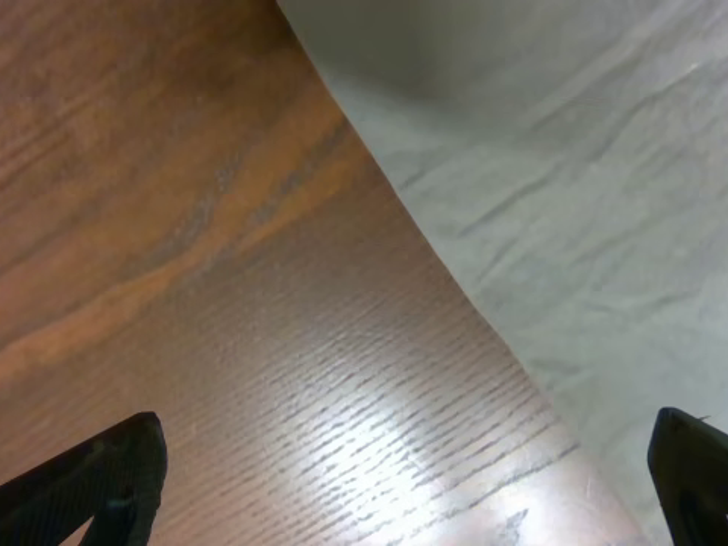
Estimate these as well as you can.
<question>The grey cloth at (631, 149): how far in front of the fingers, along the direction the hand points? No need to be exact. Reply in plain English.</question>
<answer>About 12 cm, forward only.</answer>
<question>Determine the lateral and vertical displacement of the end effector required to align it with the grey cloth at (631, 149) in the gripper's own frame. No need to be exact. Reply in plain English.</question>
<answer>Just 9 cm right and 3 cm up.</answer>
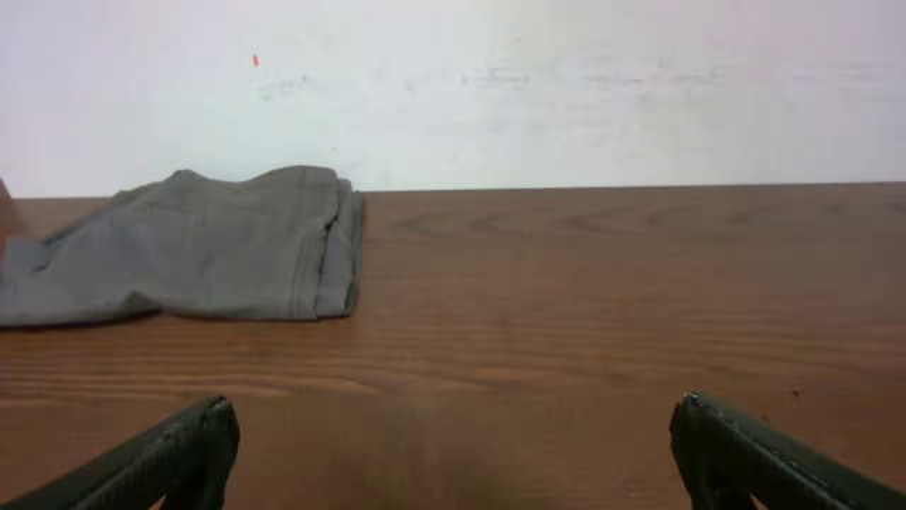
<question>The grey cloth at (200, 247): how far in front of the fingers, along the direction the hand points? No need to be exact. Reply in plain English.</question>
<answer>About 31 cm, forward only.</answer>
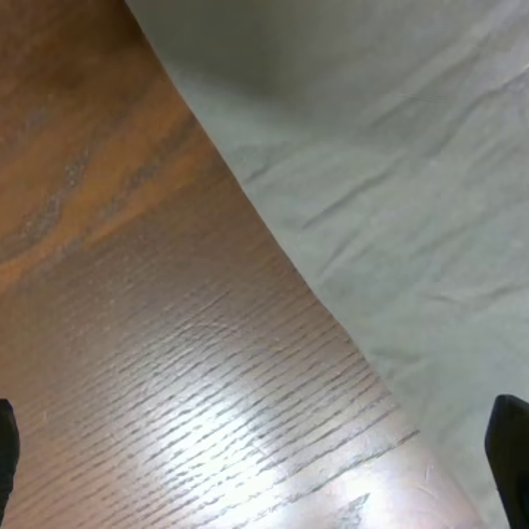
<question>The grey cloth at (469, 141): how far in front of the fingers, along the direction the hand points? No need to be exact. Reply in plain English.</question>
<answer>About 12 cm, forward only.</answer>
